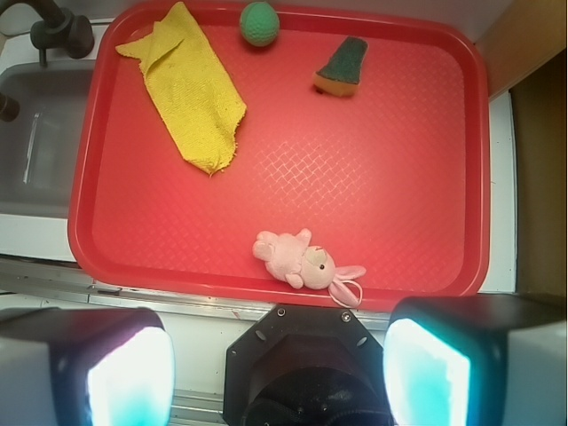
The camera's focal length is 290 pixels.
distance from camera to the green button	Green button not visible.
the surface at (518, 25) ↔ the surface at (371, 180) distance	20.7cm.
pink bunny visible	Yes.
